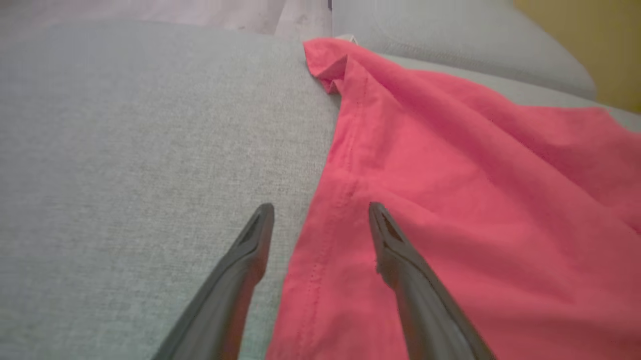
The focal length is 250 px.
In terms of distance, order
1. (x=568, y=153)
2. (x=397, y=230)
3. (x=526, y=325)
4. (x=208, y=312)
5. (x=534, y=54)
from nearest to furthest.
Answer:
1. (x=208, y=312)
2. (x=397, y=230)
3. (x=526, y=325)
4. (x=568, y=153)
5. (x=534, y=54)

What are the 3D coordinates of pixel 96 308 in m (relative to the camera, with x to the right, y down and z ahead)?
(-0.096, 0.050, 0.102)

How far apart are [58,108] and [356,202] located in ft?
0.713

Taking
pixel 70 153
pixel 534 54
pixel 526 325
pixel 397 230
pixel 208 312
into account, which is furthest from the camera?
pixel 534 54

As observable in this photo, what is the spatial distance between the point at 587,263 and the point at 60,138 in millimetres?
330

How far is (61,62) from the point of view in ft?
0.651

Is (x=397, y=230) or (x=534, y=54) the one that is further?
(x=534, y=54)

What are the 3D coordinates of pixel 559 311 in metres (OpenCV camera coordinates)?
(0.113, 0.056, 0.109)

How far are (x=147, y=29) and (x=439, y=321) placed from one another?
0.349m

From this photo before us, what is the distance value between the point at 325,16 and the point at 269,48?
1.343m

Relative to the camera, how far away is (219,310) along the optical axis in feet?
0.202

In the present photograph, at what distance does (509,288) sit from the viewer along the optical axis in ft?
0.399

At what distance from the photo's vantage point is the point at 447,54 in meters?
0.443

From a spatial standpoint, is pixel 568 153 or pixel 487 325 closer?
pixel 487 325

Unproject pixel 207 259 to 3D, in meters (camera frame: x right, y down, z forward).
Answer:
(-0.055, 0.033, 0.119)

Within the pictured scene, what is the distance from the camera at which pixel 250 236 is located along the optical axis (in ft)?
0.283

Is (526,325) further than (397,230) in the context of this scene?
Yes

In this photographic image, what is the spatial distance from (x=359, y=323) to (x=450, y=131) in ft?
0.495

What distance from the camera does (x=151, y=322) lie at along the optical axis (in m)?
0.102

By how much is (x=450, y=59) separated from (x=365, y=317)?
0.503 meters

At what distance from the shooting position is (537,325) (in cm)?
11.0

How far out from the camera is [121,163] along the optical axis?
0.468ft

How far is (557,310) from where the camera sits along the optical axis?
0.109 metres
